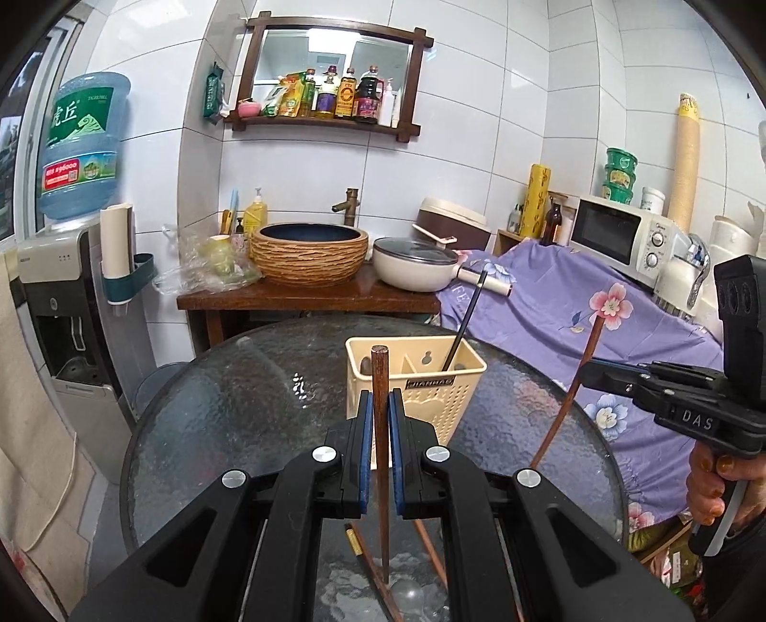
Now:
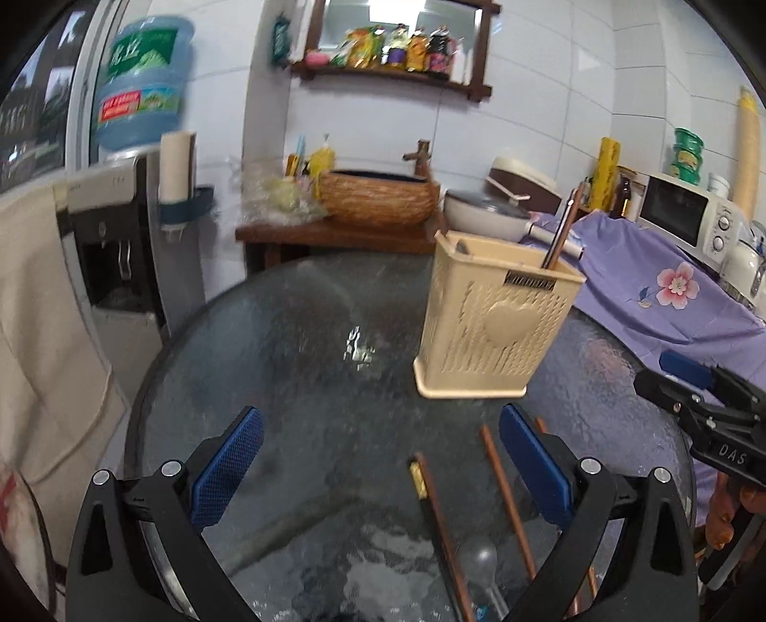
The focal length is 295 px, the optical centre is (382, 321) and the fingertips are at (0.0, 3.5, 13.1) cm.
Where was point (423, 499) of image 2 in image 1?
[359, 555]
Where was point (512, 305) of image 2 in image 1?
[417, 400]
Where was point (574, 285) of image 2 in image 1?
[475, 375]
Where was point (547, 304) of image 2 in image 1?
[450, 394]
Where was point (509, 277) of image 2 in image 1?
[409, 383]
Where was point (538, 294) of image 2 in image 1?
[439, 389]
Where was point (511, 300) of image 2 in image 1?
[414, 398]
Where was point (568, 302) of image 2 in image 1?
[471, 387]
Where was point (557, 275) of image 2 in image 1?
[454, 373]
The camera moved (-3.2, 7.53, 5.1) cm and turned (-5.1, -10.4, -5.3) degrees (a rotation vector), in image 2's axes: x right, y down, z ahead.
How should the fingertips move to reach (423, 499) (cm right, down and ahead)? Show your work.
In image 1: (359, 555)
Lens distortion: too large to triangulate
Depth ≈ 20.2 cm
Right of the camera ≈ 3.2 cm
Down from the camera ≈ 14.2 cm
Offset = (right, down, depth) − fingertips = (3.2, 14.2, 20.2) − (0.0, 3.5, 13.1) = (3.2, 10.7, 7.1) cm
Would the fingertips close on that exact spot? no
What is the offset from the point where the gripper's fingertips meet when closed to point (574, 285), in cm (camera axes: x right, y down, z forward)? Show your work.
In image 1: (475, 375)
Lens distortion: too large to triangulate
Depth ≈ 22.9 cm
Right of the camera ≈ 17.7 cm
Down from the camera ≈ -3.4 cm
Offset = (right, down, depth) − fingertips = (17.7, -3.4, 22.9) − (0.0, 3.5, 13.1) = (17.7, -6.9, 9.8) cm
Would the fingertips close on that exact spot? no
